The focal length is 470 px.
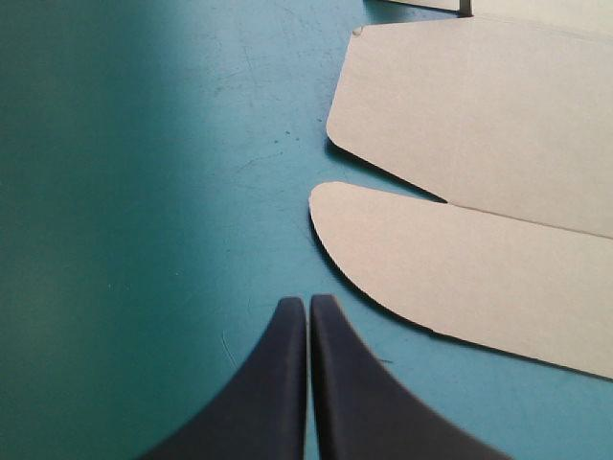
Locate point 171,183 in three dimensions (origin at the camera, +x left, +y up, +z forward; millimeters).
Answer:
(98, 17, 355)

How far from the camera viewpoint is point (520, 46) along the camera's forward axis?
0.474 m

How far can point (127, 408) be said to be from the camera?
10.09 inches

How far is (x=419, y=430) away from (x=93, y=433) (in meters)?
0.239

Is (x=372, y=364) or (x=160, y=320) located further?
(x=160, y=320)

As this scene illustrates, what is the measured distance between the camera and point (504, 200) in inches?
14.10

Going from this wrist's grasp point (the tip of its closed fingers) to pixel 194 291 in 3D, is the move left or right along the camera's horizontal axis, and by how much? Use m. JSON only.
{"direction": "left", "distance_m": 0.070}

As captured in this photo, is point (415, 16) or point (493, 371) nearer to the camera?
point (493, 371)

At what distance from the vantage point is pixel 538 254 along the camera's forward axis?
33.1 cm

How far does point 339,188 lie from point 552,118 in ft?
0.674

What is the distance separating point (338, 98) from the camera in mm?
425

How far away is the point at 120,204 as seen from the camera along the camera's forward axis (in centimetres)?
34.0

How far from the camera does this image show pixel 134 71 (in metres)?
0.434

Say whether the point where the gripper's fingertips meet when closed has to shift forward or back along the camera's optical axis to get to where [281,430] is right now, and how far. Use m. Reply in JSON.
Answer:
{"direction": "back", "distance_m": 0.055}

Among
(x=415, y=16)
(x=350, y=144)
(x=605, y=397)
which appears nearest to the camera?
(x=605, y=397)

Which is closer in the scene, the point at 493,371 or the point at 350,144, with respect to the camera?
the point at 493,371

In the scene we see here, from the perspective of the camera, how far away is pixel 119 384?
264 mm

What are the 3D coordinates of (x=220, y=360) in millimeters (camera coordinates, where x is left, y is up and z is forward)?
(48, -90, 275)

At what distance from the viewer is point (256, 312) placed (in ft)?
0.966

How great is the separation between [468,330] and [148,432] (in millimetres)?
192

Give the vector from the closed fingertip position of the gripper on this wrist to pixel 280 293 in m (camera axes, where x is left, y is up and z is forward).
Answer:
(0.016, -0.025, 0.183)

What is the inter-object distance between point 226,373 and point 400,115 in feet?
0.849

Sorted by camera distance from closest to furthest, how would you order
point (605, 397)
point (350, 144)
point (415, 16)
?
point (605, 397) < point (350, 144) < point (415, 16)

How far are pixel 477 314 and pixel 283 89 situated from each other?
25.3 cm

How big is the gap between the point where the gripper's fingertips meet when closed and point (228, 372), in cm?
17.0

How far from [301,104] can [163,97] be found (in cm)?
12.0

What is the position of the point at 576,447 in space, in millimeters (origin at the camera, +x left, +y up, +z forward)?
(-147, -130, 258)
